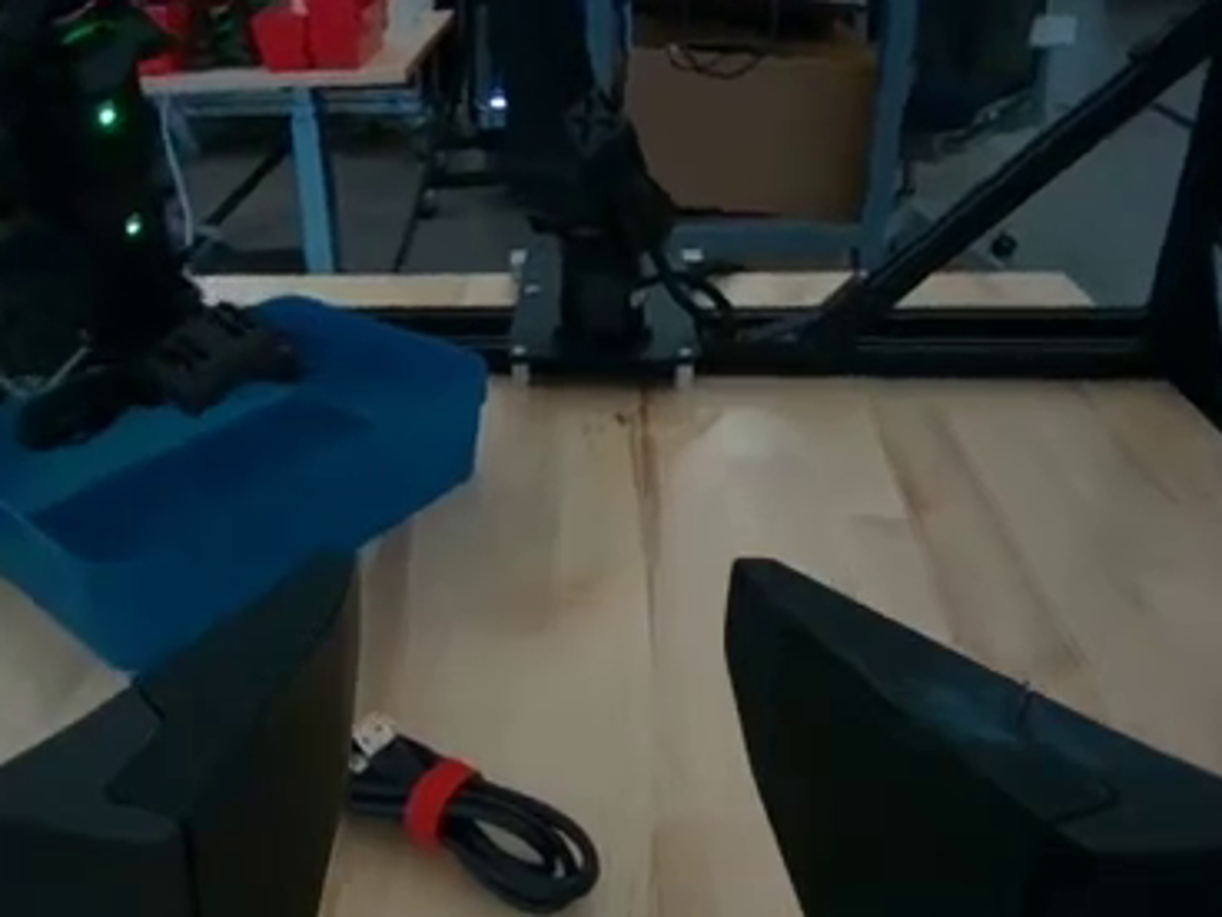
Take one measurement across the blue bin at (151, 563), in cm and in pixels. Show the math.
Real size ~ 26.5 cm
Edges: (4, 576), (422, 336)
Apparent size = sqrt((422 - 4)**2 + (576 - 336)**2) = 482 px
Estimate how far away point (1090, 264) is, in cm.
279.1
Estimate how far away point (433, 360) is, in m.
0.630
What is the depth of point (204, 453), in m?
0.673
